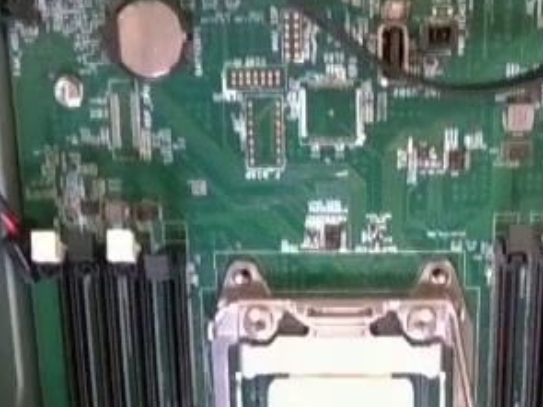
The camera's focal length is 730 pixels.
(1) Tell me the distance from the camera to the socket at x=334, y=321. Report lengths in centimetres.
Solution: It's about 20.2 cm away.
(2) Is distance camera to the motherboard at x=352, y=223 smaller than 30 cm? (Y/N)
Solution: Y
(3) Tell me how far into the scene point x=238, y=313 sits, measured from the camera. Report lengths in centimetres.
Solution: 20.6 cm, roughly.
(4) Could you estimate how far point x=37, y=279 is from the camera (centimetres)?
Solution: Roughly 20.8 cm.
